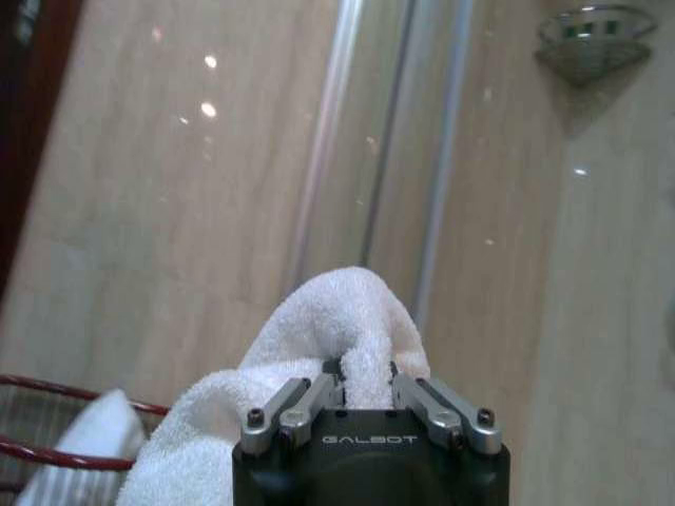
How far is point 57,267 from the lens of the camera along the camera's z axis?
671 mm

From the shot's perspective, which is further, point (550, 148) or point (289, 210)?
point (550, 148)

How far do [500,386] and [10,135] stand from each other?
132.3cm

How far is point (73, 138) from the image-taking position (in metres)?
0.684

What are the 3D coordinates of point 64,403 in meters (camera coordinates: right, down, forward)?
(-0.541, 0.209, 0.660)

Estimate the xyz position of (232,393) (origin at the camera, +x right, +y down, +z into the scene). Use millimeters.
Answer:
(-58, 53, 180)

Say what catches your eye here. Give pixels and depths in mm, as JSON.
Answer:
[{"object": "towel", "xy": [338, 337], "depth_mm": 213}]

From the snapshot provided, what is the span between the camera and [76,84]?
0.688 metres

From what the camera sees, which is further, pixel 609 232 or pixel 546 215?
pixel 546 215

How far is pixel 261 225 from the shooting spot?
824mm

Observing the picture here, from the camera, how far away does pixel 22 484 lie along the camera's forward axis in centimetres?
62.7

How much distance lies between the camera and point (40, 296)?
0.660 m

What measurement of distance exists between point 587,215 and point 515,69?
0.414 metres

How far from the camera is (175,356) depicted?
0.745 m

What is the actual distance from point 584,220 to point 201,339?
1099 millimetres

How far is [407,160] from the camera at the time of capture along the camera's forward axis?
991mm

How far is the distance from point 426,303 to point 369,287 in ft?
2.674

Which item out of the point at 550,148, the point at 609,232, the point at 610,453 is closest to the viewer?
the point at 610,453
